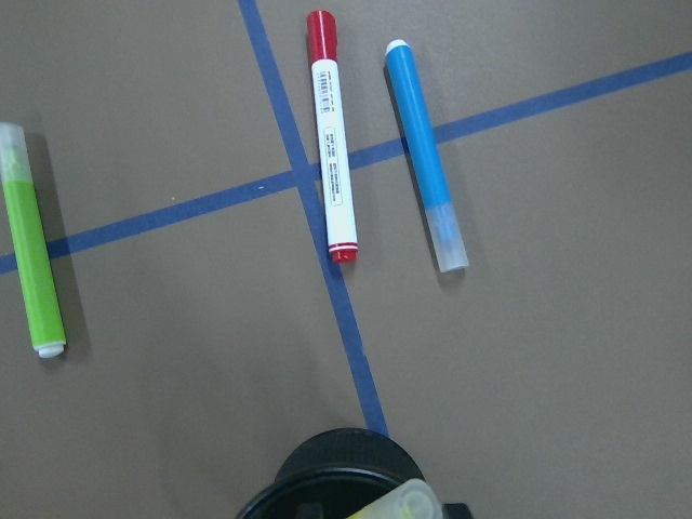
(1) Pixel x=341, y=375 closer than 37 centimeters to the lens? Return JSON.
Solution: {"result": true}
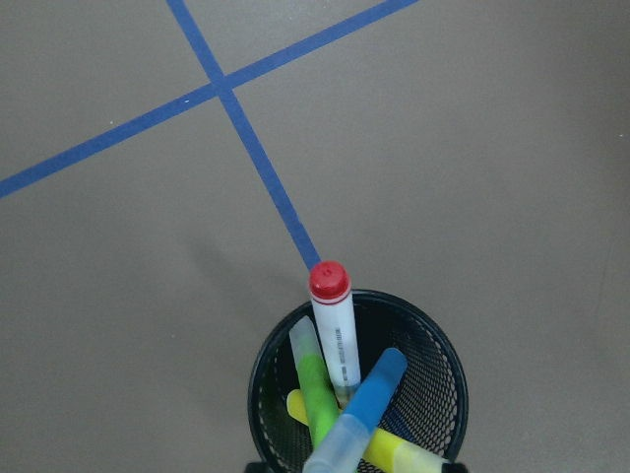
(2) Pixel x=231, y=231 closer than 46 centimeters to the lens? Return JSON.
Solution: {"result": true}
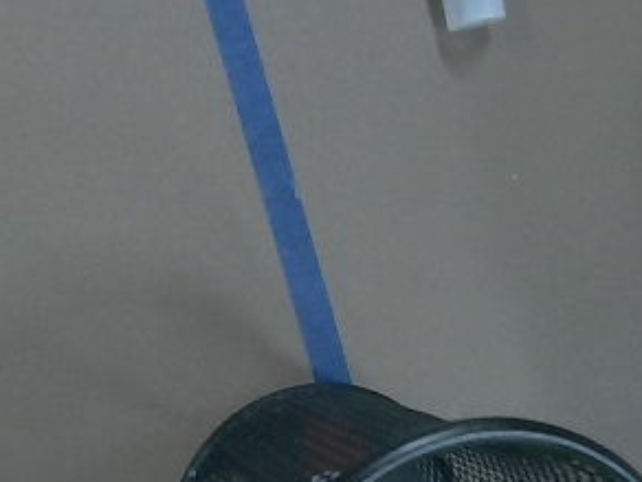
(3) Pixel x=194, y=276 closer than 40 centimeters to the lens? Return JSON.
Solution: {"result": true}
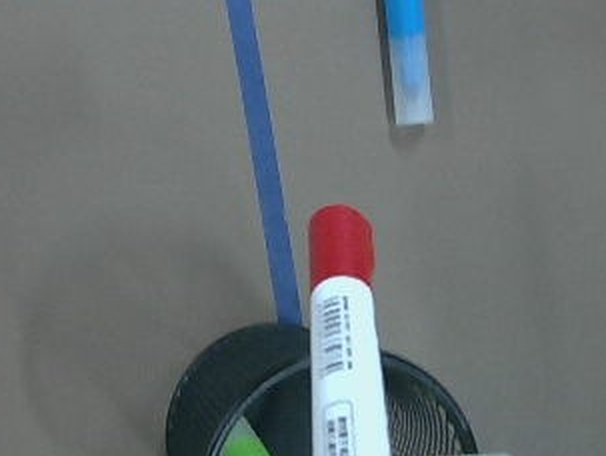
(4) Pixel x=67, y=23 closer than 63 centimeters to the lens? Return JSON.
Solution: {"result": true}
